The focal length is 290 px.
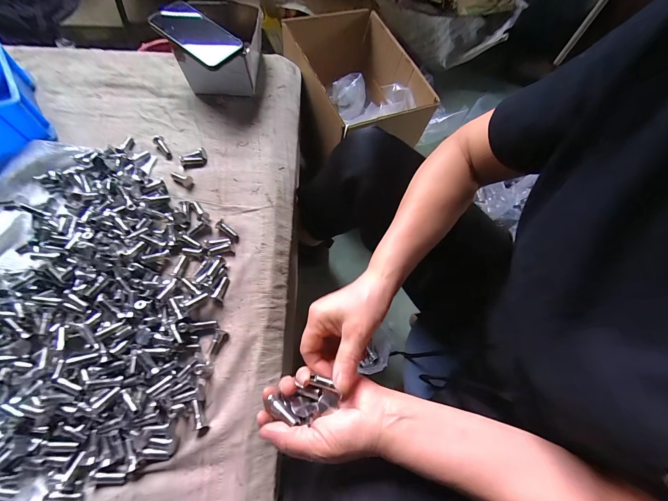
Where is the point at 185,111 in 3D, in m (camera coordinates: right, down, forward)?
(-0.289, -0.270, 0.555)

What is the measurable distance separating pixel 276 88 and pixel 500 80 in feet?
3.167

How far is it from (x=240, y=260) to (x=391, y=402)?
11.50 inches

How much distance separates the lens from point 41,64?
22.74 inches

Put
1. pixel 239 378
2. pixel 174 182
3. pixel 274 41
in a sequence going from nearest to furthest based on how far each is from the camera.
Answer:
1. pixel 239 378
2. pixel 174 182
3. pixel 274 41

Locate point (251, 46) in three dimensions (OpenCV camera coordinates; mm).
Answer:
(-174, -430, 603)

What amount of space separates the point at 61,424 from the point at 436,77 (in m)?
1.264

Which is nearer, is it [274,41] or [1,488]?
[1,488]

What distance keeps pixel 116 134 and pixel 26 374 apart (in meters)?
0.404

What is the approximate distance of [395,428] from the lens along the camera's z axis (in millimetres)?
244

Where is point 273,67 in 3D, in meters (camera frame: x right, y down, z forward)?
(-0.127, -0.384, 0.603)

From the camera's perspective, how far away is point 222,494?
334mm

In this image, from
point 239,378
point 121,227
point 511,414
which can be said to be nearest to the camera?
point 511,414

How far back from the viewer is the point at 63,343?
354 mm

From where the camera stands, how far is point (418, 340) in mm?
518

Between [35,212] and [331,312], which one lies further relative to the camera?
[35,212]

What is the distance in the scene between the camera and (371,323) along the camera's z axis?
0.264 m

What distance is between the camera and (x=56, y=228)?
0.439m

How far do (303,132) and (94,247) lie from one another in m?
0.564

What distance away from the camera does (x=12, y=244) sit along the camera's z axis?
43.5 cm

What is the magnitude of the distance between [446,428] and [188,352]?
32.4cm

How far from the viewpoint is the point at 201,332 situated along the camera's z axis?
40.1cm

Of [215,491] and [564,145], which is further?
[215,491]
